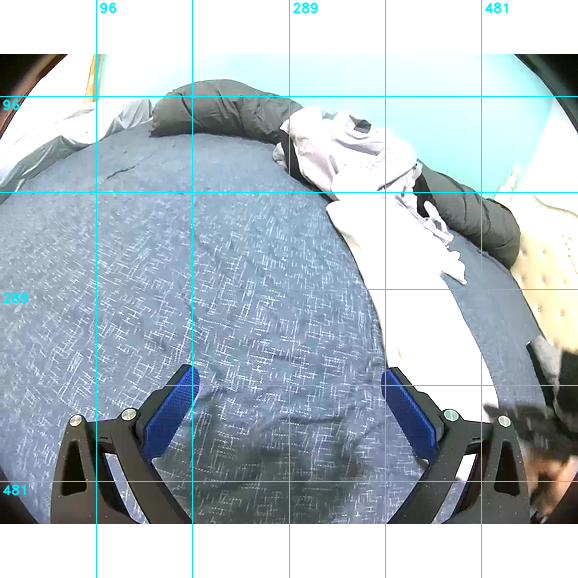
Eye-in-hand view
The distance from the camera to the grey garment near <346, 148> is 47 cm.
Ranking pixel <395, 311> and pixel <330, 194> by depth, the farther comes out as pixel <330, 194>.
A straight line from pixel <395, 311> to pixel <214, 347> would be 20 cm long.
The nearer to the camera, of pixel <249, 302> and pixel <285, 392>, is pixel <285, 392>.
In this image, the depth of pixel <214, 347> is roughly 17 cm.
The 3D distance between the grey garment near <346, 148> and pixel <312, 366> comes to 54 cm.
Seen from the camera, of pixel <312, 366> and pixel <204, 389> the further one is pixel <312, 366>.
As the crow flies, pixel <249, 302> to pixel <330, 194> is 31 cm.
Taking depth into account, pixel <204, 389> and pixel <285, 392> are 6 cm apart.
